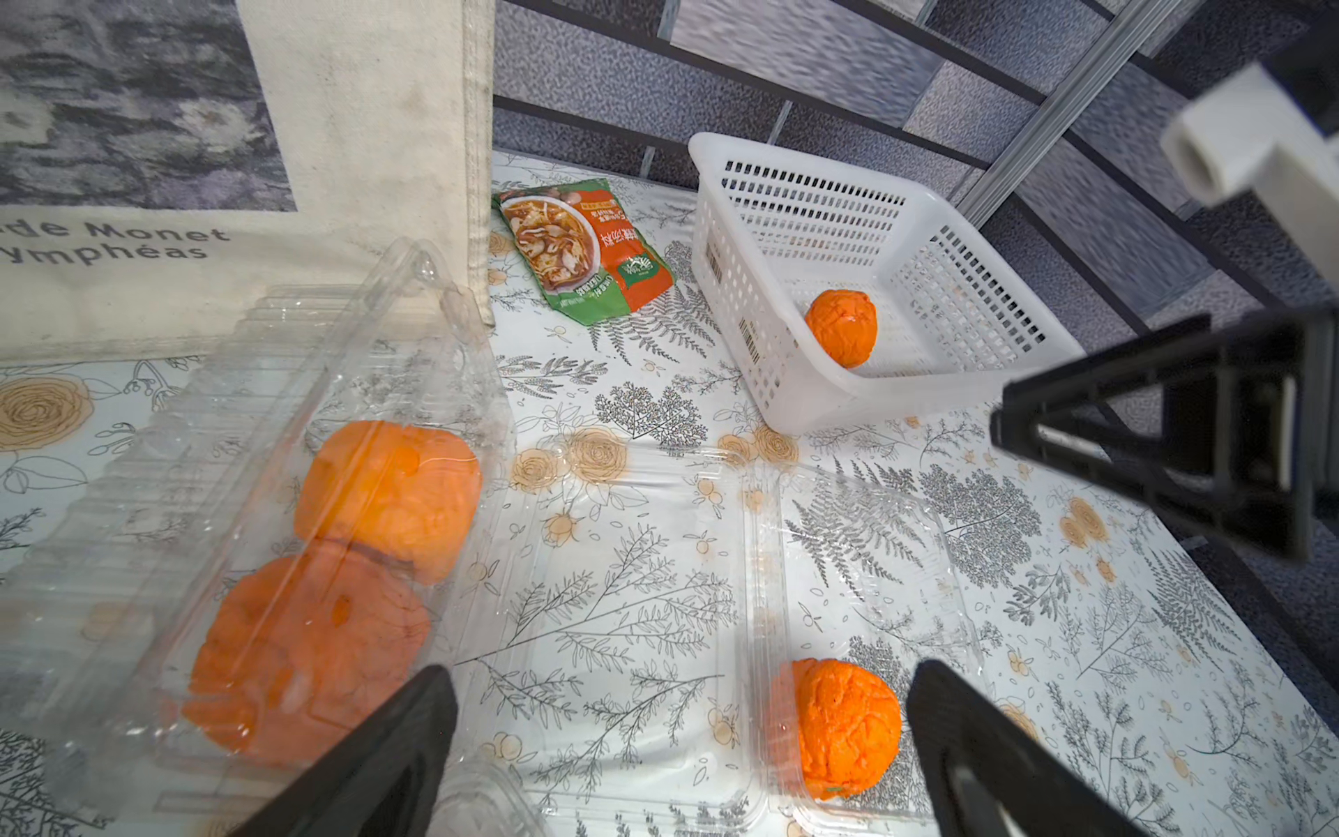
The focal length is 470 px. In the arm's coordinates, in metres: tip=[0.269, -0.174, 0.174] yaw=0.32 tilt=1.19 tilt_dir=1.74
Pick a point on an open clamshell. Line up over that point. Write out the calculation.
Open clamshell: pixel (652, 579)
Spot straight below the gripper: (548, 766)
Error right in the image ≈ 0.045 m
Error up in the image ≈ 0.085 m
Image right, in the arm's axes = (cos(yaw), sin(yaw)) = (cos(0.32), sin(0.32)) = (0.949, 0.315)
Image up, in the arm's axes = (-sin(yaw), cos(yaw)) = (-0.315, 0.949)
Move = error right × image right + error up × image up = 0.045 × (0.949, 0.315) + 0.085 × (-0.315, 0.949) = (0.016, 0.095) m
Target = tip + move = (0.269, -0.174) + (0.016, 0.095) = (0.285, -0.079) m
Distance to move = √(0.016² + 0.095²) = 0.096 m
Lined up to begin with (within 0.02 m)? 0.096 ≥ 0.02, so no
